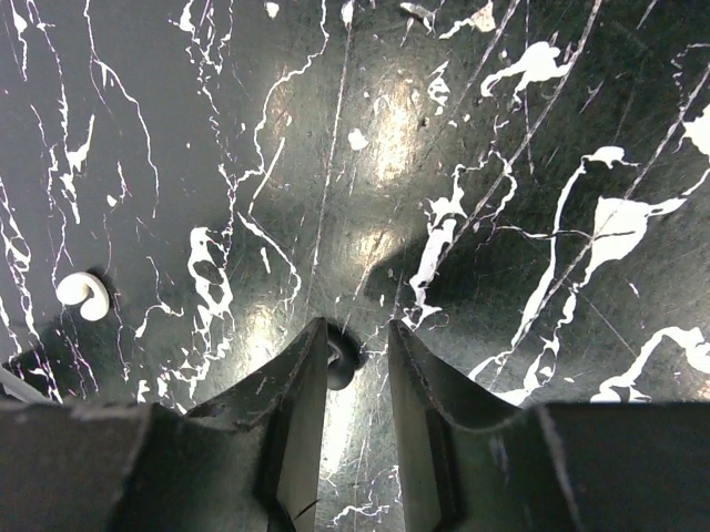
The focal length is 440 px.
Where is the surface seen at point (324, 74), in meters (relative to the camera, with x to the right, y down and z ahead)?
(-0.011, -0.062, 0.137)

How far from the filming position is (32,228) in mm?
249

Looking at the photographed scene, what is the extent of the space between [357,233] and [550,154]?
0.067 metres

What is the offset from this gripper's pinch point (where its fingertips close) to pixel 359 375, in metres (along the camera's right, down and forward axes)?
(0.002, 0.024, 0.030)

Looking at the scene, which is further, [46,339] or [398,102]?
[46,339]

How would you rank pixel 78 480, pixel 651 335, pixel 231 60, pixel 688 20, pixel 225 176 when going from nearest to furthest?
pixel 78 480 → pixel 688 20 → pixel 651 335 → pixel 231 60 → pixel 225 176

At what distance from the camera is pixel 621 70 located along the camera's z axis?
10.4cm

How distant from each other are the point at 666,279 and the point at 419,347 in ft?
0.229

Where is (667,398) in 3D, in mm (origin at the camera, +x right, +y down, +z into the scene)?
(92, 38, 128)

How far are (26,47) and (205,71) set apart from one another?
4.11 inches

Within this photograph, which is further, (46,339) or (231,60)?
(46,339)

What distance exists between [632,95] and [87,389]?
0.344 m

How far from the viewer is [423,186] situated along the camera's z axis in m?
0.137

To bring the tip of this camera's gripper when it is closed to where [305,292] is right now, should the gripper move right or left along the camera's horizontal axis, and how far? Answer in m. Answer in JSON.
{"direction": "left", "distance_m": 0.020}

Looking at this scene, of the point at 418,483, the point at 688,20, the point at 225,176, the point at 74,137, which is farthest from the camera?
the point at 74,137

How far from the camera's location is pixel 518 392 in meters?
0.149

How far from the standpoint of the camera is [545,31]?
0.107 m

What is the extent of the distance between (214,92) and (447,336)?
0.122 metres

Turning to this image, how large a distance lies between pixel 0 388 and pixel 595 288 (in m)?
0.444

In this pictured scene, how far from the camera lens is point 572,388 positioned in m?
0.140

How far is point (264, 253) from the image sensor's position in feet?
0.579

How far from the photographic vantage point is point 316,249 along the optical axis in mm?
164

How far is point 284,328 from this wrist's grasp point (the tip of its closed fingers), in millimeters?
50

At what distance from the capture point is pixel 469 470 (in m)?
0.049

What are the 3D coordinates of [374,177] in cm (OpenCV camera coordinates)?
(0.5, -3.0, 14.3)

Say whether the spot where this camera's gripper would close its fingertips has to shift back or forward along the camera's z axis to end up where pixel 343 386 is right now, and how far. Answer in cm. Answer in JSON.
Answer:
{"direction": "forward", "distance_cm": 3.2}

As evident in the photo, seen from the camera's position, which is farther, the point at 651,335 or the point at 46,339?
the point at 46,339
